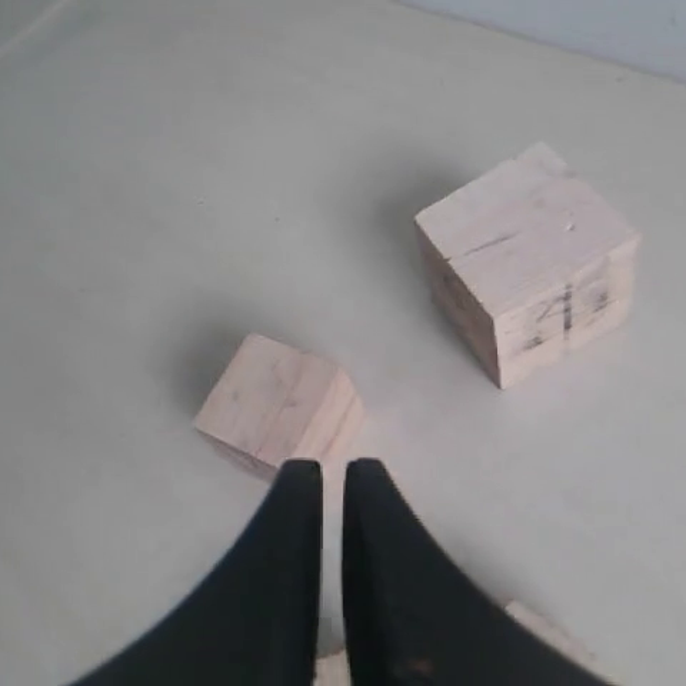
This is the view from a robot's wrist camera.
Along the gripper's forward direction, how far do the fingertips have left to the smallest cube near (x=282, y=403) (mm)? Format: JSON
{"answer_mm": 199}
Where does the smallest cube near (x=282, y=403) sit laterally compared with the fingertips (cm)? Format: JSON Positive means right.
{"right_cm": -2.0}
